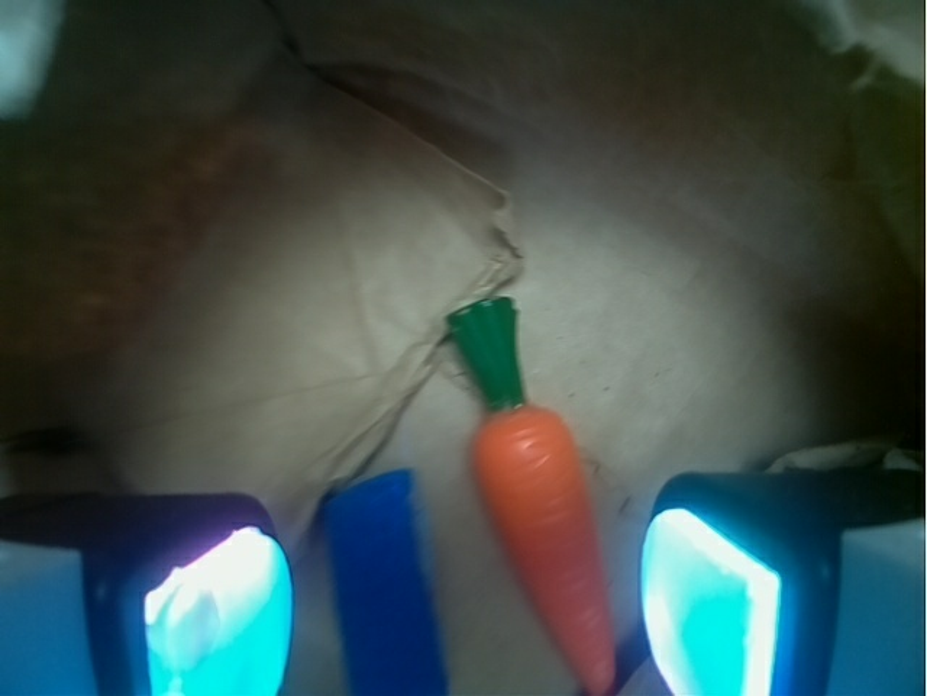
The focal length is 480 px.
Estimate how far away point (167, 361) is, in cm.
16.1
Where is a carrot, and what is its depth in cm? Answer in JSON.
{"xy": [526, 457], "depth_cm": 13.2}
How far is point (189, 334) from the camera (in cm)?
16.1
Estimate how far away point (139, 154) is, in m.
0.135
